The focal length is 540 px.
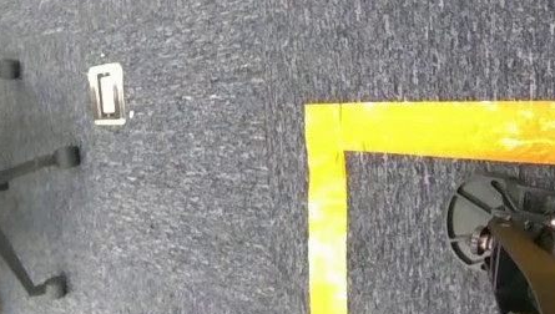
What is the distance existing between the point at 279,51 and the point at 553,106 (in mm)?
388

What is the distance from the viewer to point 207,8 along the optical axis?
3.143 ft

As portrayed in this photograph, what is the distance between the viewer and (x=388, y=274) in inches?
32.37

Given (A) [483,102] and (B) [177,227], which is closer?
(A) [483,102]

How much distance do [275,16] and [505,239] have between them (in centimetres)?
48.8

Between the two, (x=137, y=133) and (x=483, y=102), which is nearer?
(x=483, y=102)

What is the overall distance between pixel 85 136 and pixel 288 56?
0.641 m

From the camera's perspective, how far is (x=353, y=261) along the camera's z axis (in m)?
0.851

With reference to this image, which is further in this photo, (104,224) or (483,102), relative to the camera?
(104,224)

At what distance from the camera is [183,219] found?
1.083 m

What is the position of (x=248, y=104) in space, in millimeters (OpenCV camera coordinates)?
(-52, -91, 932)

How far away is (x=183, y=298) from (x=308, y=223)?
38.2cm

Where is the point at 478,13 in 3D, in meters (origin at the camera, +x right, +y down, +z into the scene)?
(0.234, -0.171, 0.689)

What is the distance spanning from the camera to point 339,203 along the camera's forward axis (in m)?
0.846

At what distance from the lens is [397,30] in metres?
0.753

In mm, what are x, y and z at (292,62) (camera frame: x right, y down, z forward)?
(20, -147, 863)

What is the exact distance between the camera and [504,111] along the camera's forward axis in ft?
2.256

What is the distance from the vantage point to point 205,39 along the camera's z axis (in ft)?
3.188

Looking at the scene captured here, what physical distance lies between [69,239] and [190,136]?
0.595 m

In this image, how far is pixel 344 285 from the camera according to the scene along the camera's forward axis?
2.846 feet

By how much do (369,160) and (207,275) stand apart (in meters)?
0.436
